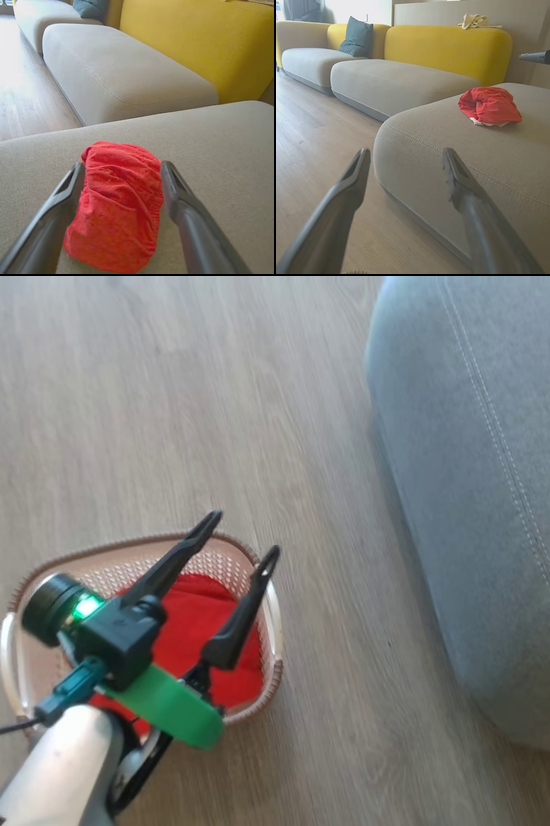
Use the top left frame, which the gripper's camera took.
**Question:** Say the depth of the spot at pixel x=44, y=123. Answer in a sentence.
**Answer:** The camera's distance to the spot at pixel x=44, y=123 comes out to 95.0 cm.

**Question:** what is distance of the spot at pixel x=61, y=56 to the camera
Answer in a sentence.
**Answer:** From the lens, the spot at pixel x=61, y=56 is about 97.7 cm away.

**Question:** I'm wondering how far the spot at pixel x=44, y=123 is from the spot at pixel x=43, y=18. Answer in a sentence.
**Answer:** The spot at pixel x=43, y=18 and the spot at pixel x=44, y=123 sit about 90.5 cm from each other.

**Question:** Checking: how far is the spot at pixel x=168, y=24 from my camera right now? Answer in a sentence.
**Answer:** The camera sees the spot at pixel x=168, y=24 at a depth of 107.8 cm.

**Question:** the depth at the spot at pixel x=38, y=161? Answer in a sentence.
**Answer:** The distance from the camera to the spot at pixel x=38, y=161 is 34.9 cm.

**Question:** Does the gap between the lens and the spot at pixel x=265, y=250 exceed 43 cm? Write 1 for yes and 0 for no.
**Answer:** 0

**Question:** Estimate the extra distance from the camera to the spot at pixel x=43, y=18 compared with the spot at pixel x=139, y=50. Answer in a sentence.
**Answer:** The depth of the spot at pixel x=43, y=18 exceeds that of the spot at pixel x=139, y=50 by 35.4 cm.

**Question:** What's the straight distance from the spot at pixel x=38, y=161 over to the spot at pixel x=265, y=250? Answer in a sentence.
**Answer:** Taking depth into account, the spot at pixel x=38, y=161 and the spot at pixel x=265, y=250 are 40.7 cm apart.

